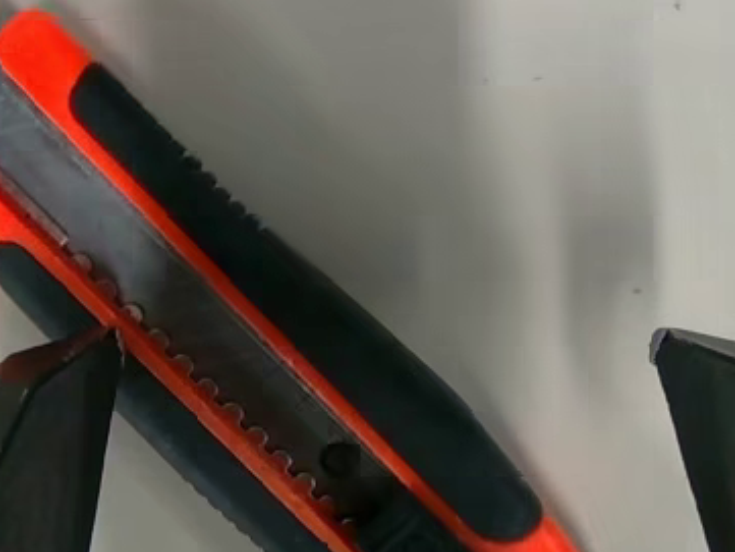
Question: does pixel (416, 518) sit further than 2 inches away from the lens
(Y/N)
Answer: Y

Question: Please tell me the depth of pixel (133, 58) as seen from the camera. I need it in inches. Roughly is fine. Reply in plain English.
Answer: Relative to the camera, pixel (133, 58) sits at a depth of 5 inches.

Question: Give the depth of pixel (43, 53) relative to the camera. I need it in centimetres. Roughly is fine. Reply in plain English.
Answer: Relative to the camera, pixel (43, 53) sits at a depth of 11 centimetres.

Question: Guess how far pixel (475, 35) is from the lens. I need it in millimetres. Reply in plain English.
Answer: Seen from the camera, pixel (475, 35) lies at a depth of 134 millimetres.

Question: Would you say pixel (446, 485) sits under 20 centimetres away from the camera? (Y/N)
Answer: Y

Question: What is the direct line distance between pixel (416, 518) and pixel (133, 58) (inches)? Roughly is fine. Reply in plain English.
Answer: The distance from pixel (416, 518) to pixel (133, 58) is 3 inches.

